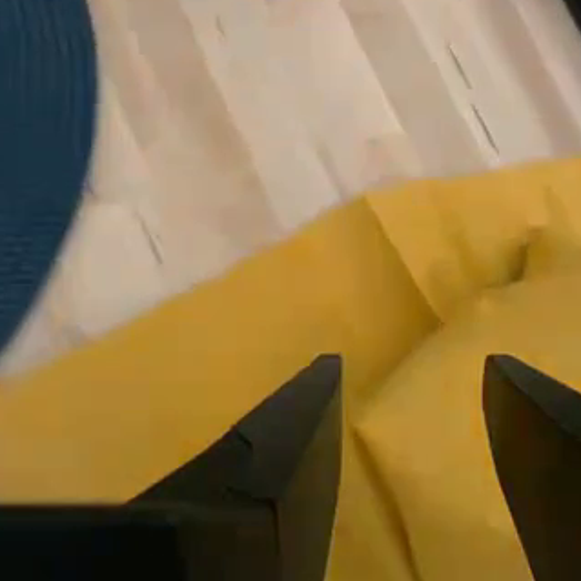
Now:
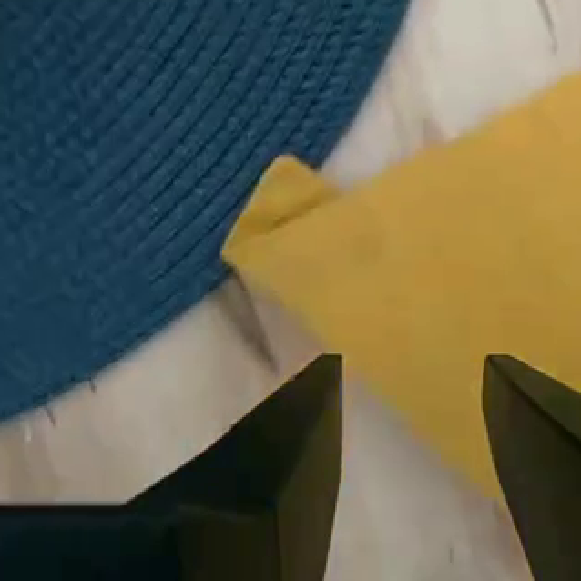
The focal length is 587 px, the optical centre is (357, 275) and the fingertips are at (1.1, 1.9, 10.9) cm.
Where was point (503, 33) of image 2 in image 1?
[129, 270]
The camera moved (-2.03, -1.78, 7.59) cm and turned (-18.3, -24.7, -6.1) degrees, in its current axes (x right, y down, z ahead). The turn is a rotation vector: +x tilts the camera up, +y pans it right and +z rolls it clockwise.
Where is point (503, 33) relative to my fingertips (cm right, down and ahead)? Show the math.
Match in image 1: (129, 270)
Lens distortion: small
With the camera's turn undone = (129, 270) rotated by (18.3, 24.7, 6.1) degrees = (401, 69)
Parallax in x = 401 − 503 = -102 px
Pixels from centre = 401 − 357 = 44 px
Depth = (focal length × move right − pixels from centre × move ahead) ÷ parallax = (587 × (-2.03) − 44 × 7.59) ÷ (-102) = (-1191.61 − 333.96) ÷ (-102) = -1525.57 ÷ (-102) = 15.0 cm
Right of the camera = (x − centre x) × depth ÷ focal length = (503 − 357) × 15.0 ÷ 587 = 3.7 cm
Down from the camera = (y − centre y) × depth ÷ focal length = (33 − 275) × 15.0 ÷ 587 = -6.2 cm
Offset = (right, down, depth) − fingertips = (3.7, -6.2, 15.0) − (1.1, 1.9, 10.9) = (2.6, -8.1, 4.1) cm
Between the fingers? no
